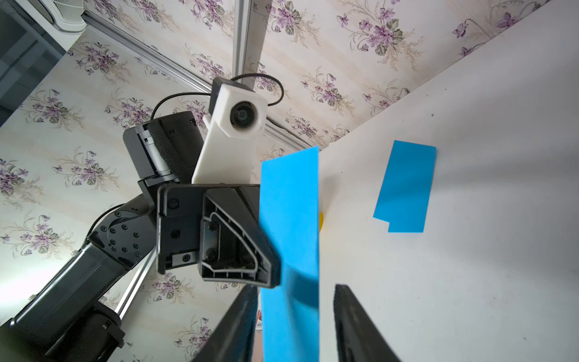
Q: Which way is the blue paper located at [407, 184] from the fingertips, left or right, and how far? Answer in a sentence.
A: The left/right gap between the gripper fingers and the blue paper located at [407, 184] measures 16.0 centimeters to the right.
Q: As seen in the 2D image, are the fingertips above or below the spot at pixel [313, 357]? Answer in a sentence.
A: In the 2D image, the fingertips are above the spot at pixel [313, 357].
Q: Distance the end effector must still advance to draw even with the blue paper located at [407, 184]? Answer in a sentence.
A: Looking down the gripper's axis, the fingertips are behind the blue paper located at [407, 184] by 19.1 centimeters.
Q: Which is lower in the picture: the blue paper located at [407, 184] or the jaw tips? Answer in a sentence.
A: In the picture, the jaw tips appear lower than the blue paper located at [407, 184].
